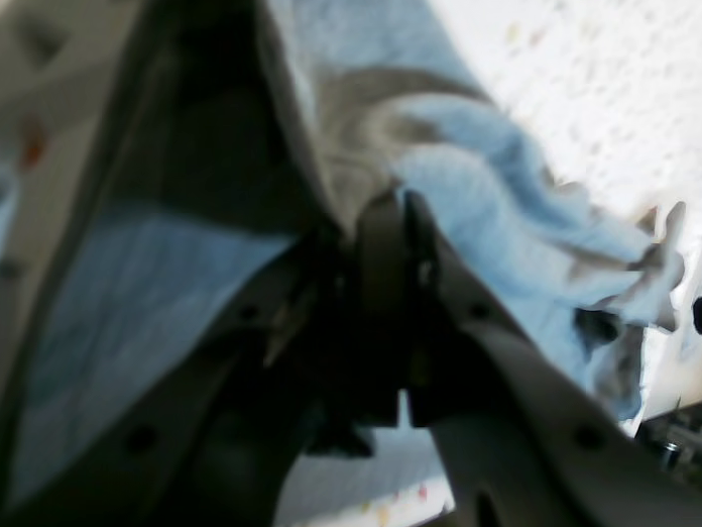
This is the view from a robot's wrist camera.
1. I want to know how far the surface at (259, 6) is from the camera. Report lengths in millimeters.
154 millimeters
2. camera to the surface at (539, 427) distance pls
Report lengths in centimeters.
6.4 centimeters
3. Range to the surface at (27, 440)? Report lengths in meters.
0.147 meters
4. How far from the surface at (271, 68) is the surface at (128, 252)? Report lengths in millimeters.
65 millimeters
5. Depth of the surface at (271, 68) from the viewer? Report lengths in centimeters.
15.2 centimeters
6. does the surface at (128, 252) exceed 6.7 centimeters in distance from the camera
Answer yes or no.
Yes
